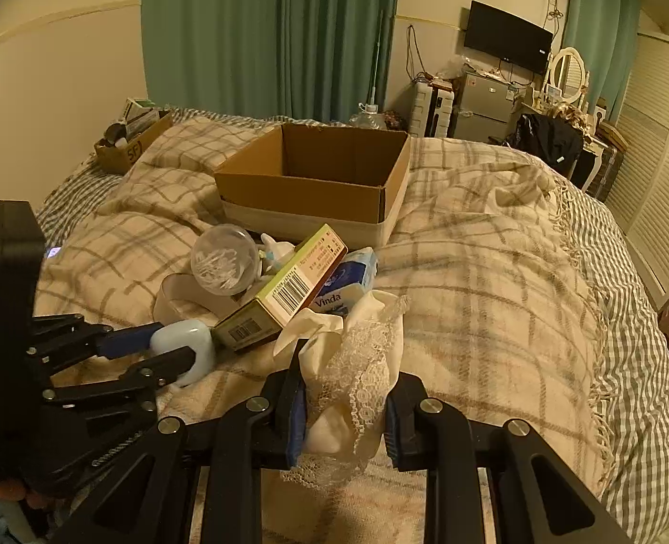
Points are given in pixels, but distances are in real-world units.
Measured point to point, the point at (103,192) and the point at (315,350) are 28.5 inches apart.
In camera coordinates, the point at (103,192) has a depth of 20.6 inches.
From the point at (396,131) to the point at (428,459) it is 17.1 inches.
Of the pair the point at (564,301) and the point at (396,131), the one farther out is the point at (396,131).
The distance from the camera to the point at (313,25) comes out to 69.7 inches.
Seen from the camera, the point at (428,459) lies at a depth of 2.4 inches.
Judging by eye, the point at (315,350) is 3.9 inches from the camera.
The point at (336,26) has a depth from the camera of 69.5 inches.
